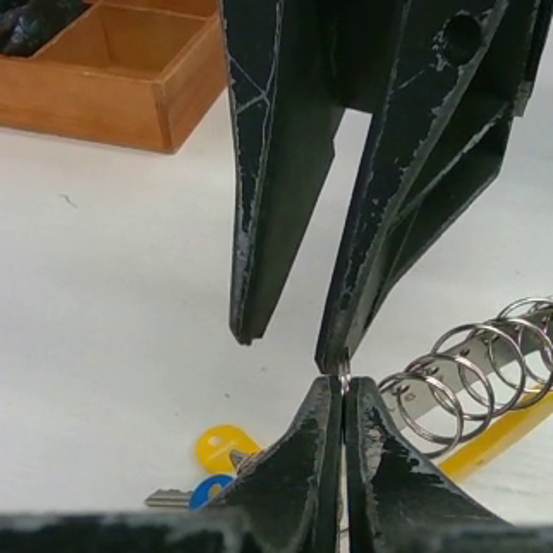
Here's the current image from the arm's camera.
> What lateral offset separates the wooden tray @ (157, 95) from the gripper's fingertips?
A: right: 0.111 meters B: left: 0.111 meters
B
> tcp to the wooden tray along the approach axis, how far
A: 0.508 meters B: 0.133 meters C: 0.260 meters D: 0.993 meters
C
